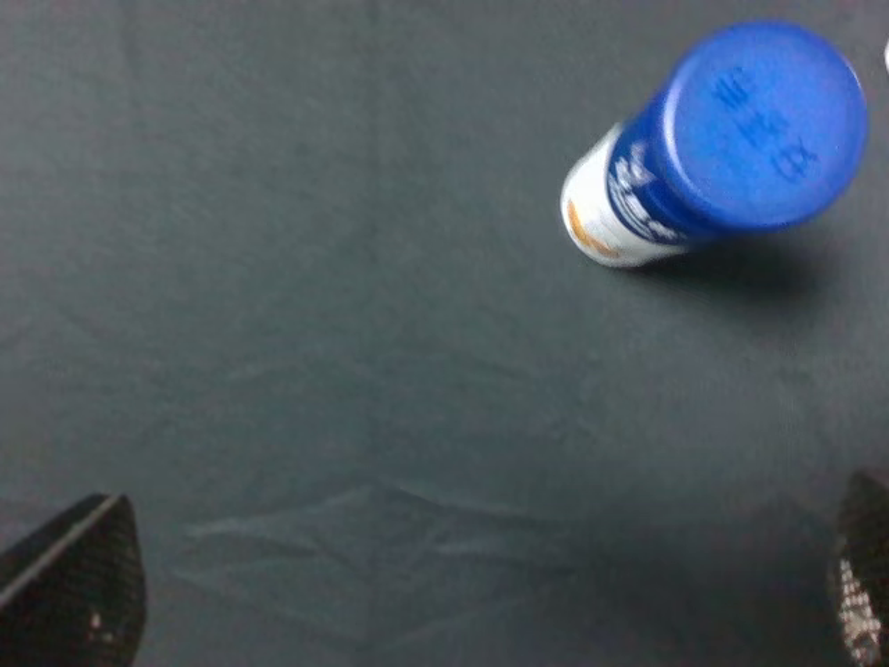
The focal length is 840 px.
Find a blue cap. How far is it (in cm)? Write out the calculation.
Pixel: (760, 132)
Opposite edges: (685, 203), (837, 50)
Span in pixels = sqrt((837 - 685)^2 + (203 - 50)^2) = 216 px
True span: about 5.0 cm
Distance from the camera = focal length * true span / span in pixels = 840 * 5.0 / 216 = 19.4 cm
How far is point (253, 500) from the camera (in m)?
0.372
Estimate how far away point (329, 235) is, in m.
0.370
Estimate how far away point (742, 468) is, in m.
0.373
